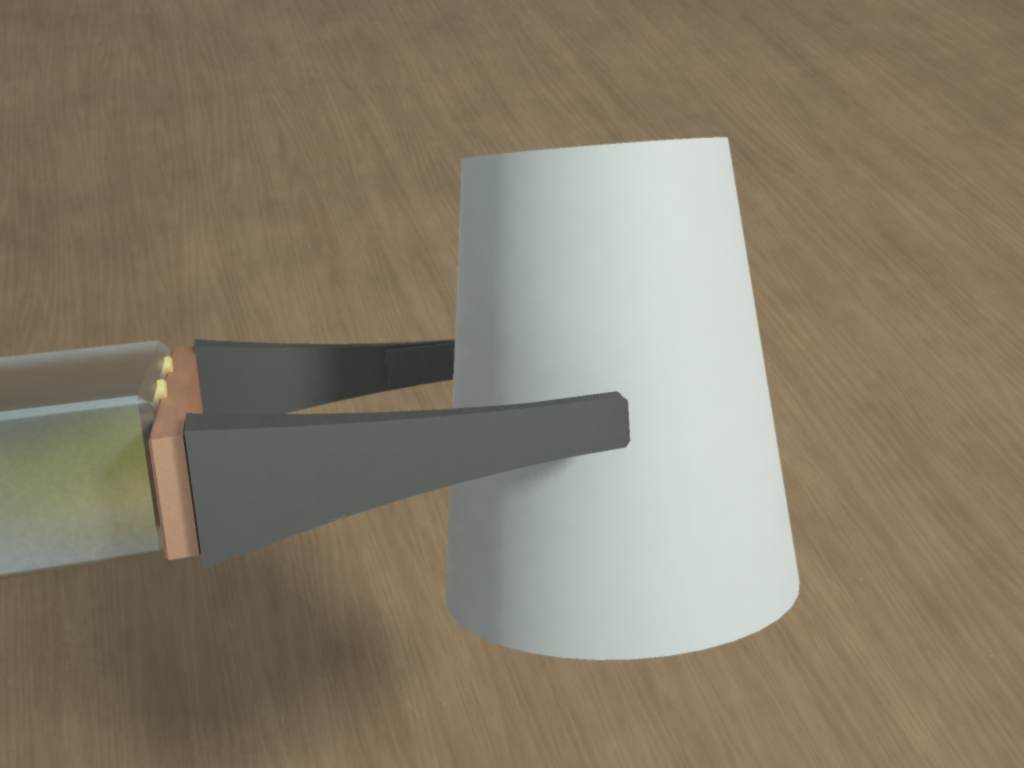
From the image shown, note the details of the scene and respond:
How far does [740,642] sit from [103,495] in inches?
12.26

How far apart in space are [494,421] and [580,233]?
4.7 centimetres

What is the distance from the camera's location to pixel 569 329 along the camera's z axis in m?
0.220

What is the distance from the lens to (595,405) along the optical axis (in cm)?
20.3

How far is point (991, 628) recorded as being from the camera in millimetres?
441

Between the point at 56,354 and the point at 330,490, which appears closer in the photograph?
the point at 330,490

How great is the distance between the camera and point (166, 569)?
468 mm

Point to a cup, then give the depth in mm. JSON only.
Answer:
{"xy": [688, 365], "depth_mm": 222}

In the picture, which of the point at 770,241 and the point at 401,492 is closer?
the point at 401,492

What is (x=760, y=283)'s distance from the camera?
61.4 centimetres

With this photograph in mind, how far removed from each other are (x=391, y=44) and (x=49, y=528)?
2.379 ft

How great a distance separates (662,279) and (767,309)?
0.394 meters

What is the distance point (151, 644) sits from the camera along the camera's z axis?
1.443 ft

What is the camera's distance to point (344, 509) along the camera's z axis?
0.187 m

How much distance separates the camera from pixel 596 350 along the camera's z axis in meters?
0.220

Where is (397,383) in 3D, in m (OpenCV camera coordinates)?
(-0.031, 0.000, 0.288)

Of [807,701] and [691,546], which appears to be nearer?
[691,546]

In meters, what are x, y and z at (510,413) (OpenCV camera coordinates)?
(0.000, 0.005, 0.197)
